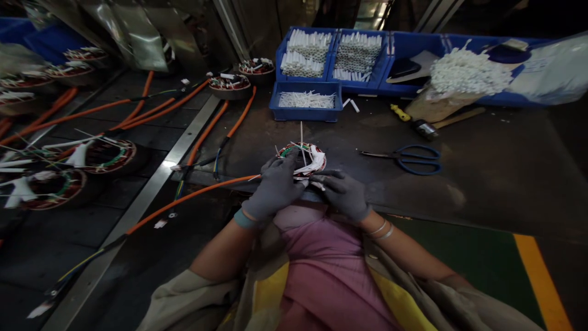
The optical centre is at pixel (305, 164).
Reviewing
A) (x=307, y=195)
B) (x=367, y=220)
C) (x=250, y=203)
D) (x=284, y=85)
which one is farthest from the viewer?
(x=284, y=85)

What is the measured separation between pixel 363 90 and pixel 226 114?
0.44 m

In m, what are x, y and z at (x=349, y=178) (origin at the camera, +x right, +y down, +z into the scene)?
(0.085, 0.035, 0.277)

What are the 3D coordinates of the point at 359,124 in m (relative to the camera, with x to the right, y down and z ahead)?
(0.161, -0.158, 0.426)

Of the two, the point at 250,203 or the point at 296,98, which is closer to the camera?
the point at 250,203

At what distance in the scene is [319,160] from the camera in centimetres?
31.2

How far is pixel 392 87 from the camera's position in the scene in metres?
0.42

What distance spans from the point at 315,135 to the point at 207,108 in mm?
375

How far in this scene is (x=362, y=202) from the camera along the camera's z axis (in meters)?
0.28

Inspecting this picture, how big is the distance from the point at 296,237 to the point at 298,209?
9.9 cm

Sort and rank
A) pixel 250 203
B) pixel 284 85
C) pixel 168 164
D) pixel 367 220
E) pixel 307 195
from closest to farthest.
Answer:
pixel 250 203
pixel 367 220
pixel 307 195
pixel 168 164
pixel 284 85

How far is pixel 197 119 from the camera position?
1.458ft

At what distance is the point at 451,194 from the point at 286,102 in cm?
54.9

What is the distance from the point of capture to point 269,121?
1.453 ft

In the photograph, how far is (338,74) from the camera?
19.74 inches

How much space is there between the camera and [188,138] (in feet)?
1.38

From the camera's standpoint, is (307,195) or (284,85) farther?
(284,85)

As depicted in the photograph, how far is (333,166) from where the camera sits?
1.221 ft

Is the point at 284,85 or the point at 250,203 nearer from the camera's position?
the point at 250,203

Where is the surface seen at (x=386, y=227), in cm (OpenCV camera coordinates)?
(15.7, 16.3, 27.9)

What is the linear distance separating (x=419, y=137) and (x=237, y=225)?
0.53m

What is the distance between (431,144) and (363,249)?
409mm

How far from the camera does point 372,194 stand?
0.34 meters
